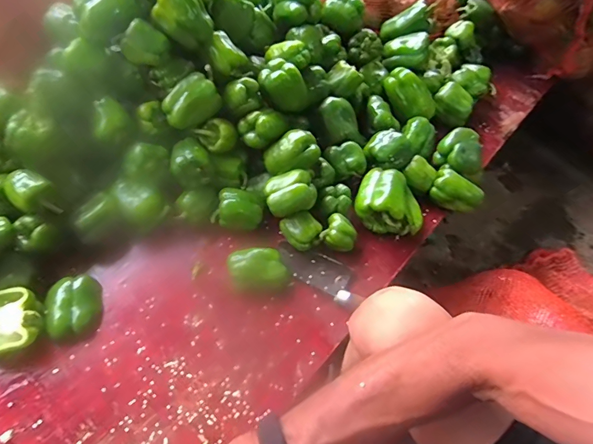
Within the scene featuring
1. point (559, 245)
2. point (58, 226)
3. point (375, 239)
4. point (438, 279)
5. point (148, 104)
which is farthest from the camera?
point (559, 245)

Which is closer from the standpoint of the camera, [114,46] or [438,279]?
[114,46]

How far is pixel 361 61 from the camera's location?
0.874 meters

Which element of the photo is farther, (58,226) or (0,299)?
(58,226)

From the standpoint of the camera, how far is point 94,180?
0.631 metres

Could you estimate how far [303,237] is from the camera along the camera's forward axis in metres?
0.653

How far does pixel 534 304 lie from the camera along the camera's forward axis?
0.806 metres

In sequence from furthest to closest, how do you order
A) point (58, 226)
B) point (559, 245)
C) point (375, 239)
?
point (559, 245), point (375, 239), point (58, 226)

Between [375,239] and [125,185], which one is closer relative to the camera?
[125,185]

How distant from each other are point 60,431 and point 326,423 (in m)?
0.370

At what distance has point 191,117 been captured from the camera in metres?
0.624

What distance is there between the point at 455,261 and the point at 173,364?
803 mm

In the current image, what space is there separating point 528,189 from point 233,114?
1028 mm

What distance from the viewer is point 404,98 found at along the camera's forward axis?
2.780 ft

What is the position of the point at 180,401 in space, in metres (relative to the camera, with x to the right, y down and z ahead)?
(-0.157, 0.243, 0.519)

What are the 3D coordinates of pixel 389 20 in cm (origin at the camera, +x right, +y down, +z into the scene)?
(21.3, -46.8, 93.8)

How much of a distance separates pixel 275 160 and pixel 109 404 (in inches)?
17.13

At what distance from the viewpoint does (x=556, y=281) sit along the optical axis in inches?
40.71

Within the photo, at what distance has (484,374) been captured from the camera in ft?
1.007

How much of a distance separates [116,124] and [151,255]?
218mm

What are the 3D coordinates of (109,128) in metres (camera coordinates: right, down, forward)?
(-0.292, -0.147, 0.589)

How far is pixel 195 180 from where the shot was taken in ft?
2.092

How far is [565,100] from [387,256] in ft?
3.178
